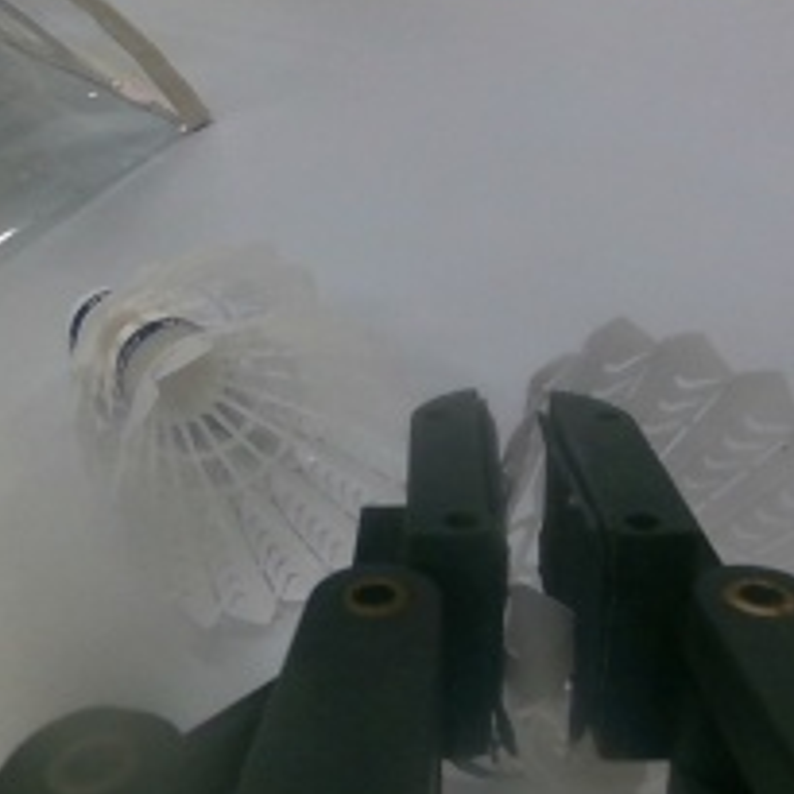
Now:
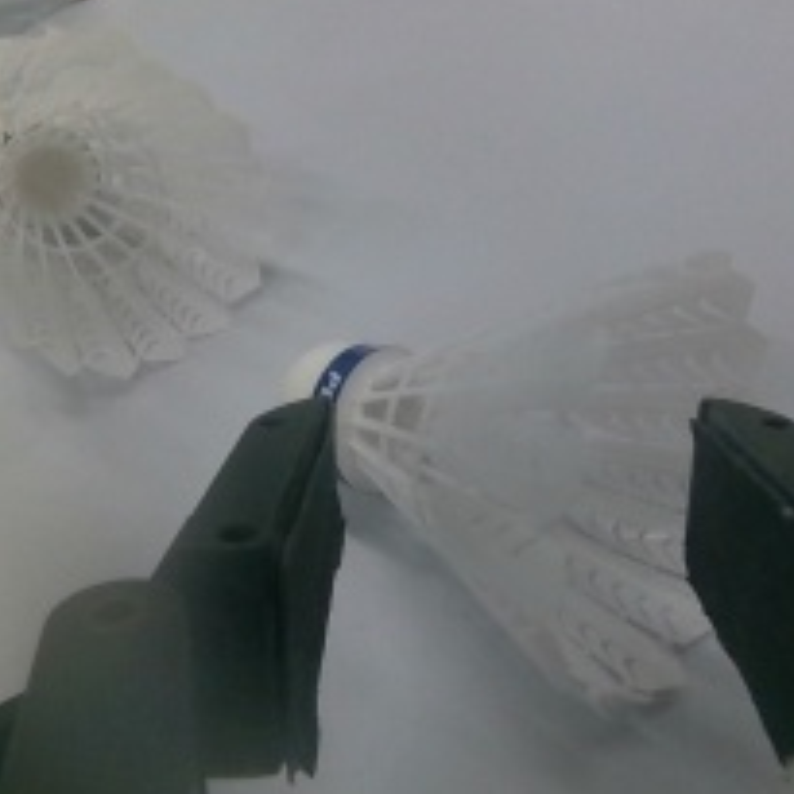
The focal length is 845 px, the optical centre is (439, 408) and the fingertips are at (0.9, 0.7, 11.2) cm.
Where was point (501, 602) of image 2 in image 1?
out of view
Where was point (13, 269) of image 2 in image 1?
[145, 490]
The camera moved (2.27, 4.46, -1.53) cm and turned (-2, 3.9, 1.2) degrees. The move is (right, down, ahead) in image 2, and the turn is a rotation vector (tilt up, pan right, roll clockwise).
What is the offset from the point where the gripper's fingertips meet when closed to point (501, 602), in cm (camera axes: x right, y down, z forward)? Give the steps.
Same point in image 1: out of view, so can't triangulate
Estimated depth ≈ 11.6 cm
Right of the camera = (x - centre x) × depth / focal length = (501 - 439) × 11.6 / 845 = 0.9 cm
Down from the camera = (y - centre y) × depth / focal length = (602 - 408) × 11.6 / 845 = 2.7 cm
From the fingertips = (right, down, depth) - fingertips = (0.9, 2.7, 11.6) - (0.9, 0.7, 11.2) = (0.0, 2.0, 0.4) cm
If I closed now, would that point be between the fingertips? no
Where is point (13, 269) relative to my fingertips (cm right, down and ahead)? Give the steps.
Same point in image 1: (145, 490)
Lens distortion: small
With the camera's turn undone = (145, 490) rotated by (2, -3.9, -1.2) degrees = (81, 469)
Parallax in y = 469 - 269 = 200 px
Pixels from centre = 469 - 408 = 61 px
Depth = (focal length × move down - pixels from centre × move ahead) / parallax = (845 × 4.46 - 61 × (-1.53)) / 200 = (3768.7 - (-93.33)) / 200 = 3862.03 / 200 = 19.3 cm
Right of the camera = (x - centre x) × depth / focal length = (13 - 439) × 19.3 / 845 = -9.7 cm
Down from the camera = (y - centre y) × depth / focal length = (269 - 408) × 19.3 / 845 = -3.2 cm
From the fingertips = (right, down, depth) - fingertips = (-9.7, -3.2, 19.3) - (0.9, 0.7, 11.2) = (-10.6, -3.9, 8.1) cm
If I closed now, would that point be between the fingertips? no
